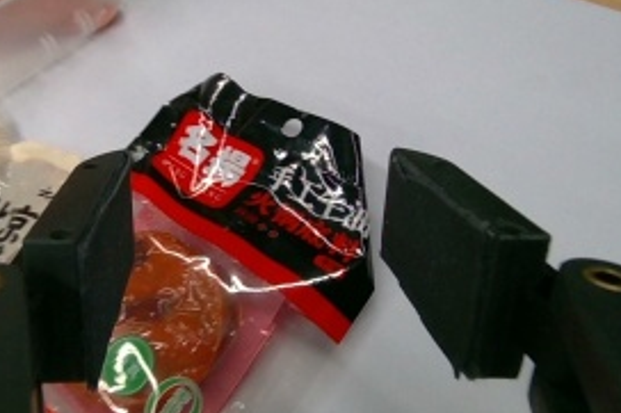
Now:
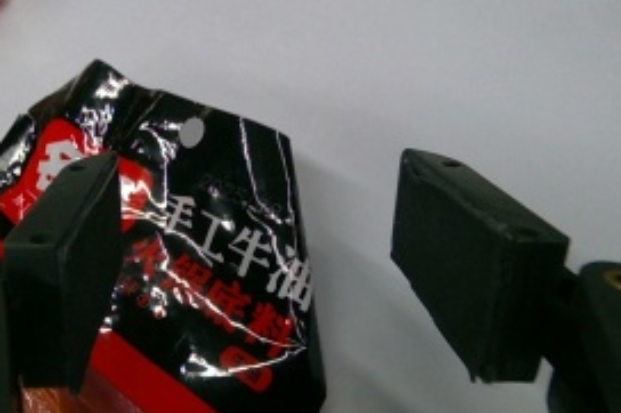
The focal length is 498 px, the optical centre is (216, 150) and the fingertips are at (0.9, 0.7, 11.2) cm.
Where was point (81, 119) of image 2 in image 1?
[210, 112]
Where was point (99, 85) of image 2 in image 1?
[222, 90]
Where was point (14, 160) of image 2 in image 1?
[161, 135]
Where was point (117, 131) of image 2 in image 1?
[237, 122]
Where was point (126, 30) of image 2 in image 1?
[222, 50]
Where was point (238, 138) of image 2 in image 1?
[325, 134]
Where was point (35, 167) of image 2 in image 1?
[177, 141]
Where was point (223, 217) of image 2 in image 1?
[313, 181]
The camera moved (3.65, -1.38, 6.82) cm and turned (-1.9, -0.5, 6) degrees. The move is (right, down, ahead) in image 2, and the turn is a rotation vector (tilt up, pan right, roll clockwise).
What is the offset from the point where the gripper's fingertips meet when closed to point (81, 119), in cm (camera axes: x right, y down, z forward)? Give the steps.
Match in image 1: (210, 112)
Lens distortion: small
Without the rotation = (210, 112) rotated by (1.9, 0.5, -6) degrees = (210, 96)
Parallax in x = 210 - 81 = 129 px
Pixels from centre = 210 - 216 = -6 px
Depth = (focal length · move right - pixels from centre · move ahead) / parallax = (498 · 3.65 - (-6) · 6.82) / 129 = (1817.7 - (-40.92)) / 129 = 1858.62 / 129 = 14.4 cm
Right of the camera = (x - centre x) · depth / focal length = (81 - 216) · 14.4 / 498 = -3.9 cm
Down from the camera = (y - centre y) · depth / focal length = (119 - 150) · 14.4 / 498 = -0.9 cm
From the fingertips = (right, down, depth) - fingertips = (-3.9, -0.9, 14.4) - (0.9, 0.7, 11.2) = (-4.8, -1.6, 3.2) cm
Between the fingers? no
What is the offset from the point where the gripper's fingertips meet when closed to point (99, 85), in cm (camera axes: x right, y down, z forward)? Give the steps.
Match in image 1: (222, 90)
Lens distortion: small
Without the rotation = (222, 90) rotated by (1.9, 0.5, -6) degrees = (219, 73)
Parallax in x = 219 - 99 = 120 px
Pixels from centre = 219 - 216 = 3 px
Depth = (focal length · move right - pixels from centre · move ahead) / parallax = (498 · 3.65 - 3 · 6.82) / 120 = (1817.7 - 20.46) / 120 = 1797.24 / 120 = 15.0 cm
Right of the camera = (x - centre x) · depth / focal length = (99 - 216) · 15.0 / 498 = -3.5 cm
Down from the camera = (y - centre y) · depth / focal length = (85 - 150) · 15.0 / 498 = -2.0 cm
From the fingertips = (right, down, depth) - fingertips = (-3.5, -2.0, 15.0) - (0.9, 0.7, 11.2) = (-4.4, -2.7, 3.8) cm
Between the fingers? no
